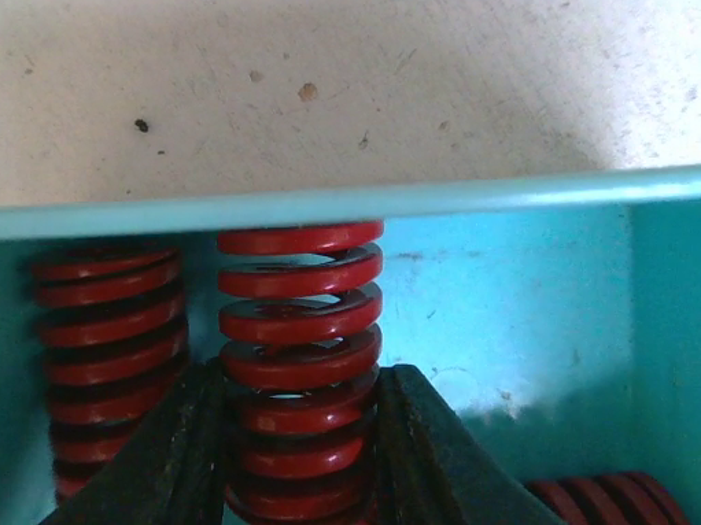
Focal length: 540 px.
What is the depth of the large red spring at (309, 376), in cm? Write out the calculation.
Real size ≈ 2.5 cm
Edges: (228, 376), (376, 376)
Size in the image = 376 - 228 = 148 px
Distance = focal length * real size / size in the image = 540 * 2.5 / 148 = 9.1 cm
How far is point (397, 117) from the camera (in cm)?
12.1
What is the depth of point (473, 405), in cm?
12.4
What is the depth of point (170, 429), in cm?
6.6
